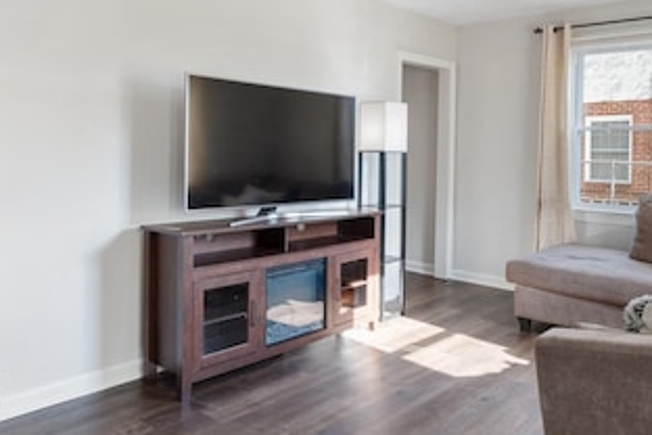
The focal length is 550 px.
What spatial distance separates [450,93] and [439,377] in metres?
2.97

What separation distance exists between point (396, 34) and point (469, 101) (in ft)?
3.49

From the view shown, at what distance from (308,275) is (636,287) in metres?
1.98

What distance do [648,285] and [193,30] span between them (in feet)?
10.1

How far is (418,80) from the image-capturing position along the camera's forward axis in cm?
562

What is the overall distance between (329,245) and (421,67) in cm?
255

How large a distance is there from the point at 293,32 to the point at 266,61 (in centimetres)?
33

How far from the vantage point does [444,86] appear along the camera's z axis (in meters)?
5.17

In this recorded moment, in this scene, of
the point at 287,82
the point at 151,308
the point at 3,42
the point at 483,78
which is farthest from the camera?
the point at 483,78

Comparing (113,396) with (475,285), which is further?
(475,285)

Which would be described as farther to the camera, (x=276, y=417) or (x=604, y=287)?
(x=604, y=287)

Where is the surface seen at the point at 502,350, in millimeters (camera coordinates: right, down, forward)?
(1137, 828, 3464)

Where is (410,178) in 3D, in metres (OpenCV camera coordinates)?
(0.94, -0.43, 5.83)

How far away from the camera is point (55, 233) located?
2.94 m

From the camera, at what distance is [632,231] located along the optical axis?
4.16m

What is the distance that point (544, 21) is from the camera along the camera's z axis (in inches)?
177

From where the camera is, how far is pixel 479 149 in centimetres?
508

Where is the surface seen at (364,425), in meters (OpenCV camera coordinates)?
(0.20, 0.93, 2.63)

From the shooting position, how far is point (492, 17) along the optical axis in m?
4.76

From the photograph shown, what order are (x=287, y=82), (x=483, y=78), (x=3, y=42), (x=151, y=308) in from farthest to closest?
(x=483, y=78), (x=287, y=82), (x=151, y=308), (x=3, y=42)

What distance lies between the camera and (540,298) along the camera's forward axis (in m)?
3.66

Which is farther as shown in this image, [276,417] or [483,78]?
[483,78]

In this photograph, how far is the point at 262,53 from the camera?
3637 millimetres
